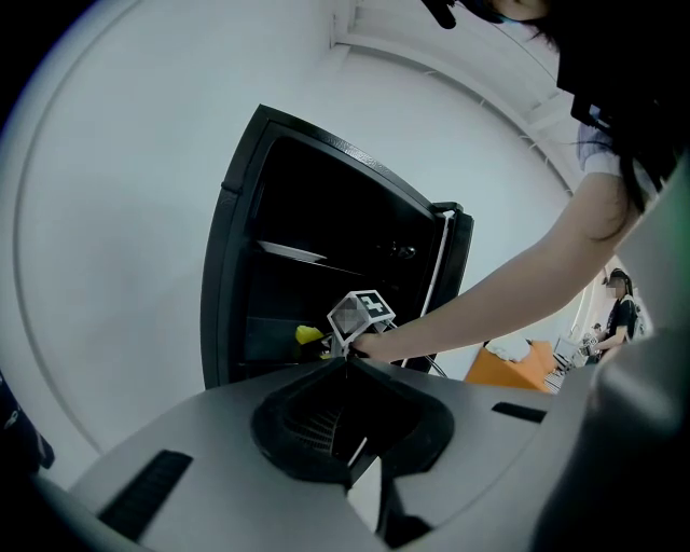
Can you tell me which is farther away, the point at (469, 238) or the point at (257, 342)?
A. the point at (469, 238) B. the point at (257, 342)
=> B.
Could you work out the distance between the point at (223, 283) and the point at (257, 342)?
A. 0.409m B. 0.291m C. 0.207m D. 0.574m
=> A.
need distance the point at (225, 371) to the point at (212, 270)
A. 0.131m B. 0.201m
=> A.
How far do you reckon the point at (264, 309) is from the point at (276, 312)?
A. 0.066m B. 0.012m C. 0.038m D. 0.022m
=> C.
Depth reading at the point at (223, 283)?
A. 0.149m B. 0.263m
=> A.
